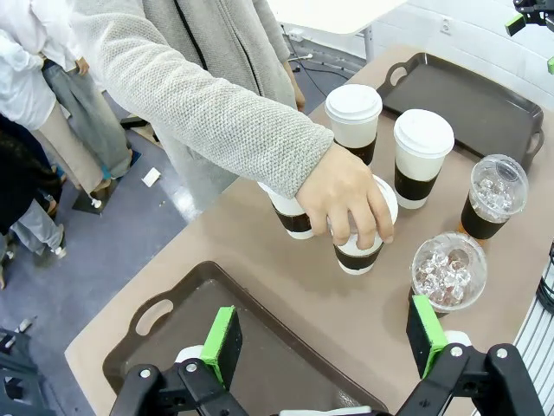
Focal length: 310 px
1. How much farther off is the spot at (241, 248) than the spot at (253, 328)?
From the viewpoint, the spot at (241, 248) is farther than the spot at (253, 328) by approximately 0.08 m.
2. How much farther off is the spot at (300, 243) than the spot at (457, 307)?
From the viewpoint, the spot at (300, 243) is farther than the spot at (457, 307) by approximately 0.24 m.
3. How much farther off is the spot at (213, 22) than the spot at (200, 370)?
From the viewpoint, the spot at (213, 22) is farther than the spot at (200, 370) by approximately 0.38 m.
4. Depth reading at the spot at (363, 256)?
The spot at (363, 256) sits 0.41 m from the camera.
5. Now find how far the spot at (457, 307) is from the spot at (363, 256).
The spot at (457, 307) lies at a distance from the spot at (363, 256) of about 0.15 m.
